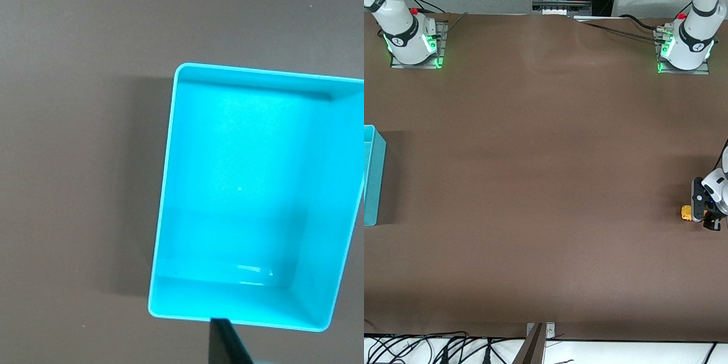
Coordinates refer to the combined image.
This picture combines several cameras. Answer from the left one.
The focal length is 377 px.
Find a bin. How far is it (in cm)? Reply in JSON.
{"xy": [266, 198], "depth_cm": 56.2}
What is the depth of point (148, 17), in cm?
51.4
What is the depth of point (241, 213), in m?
0.568
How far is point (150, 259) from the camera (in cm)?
58.6
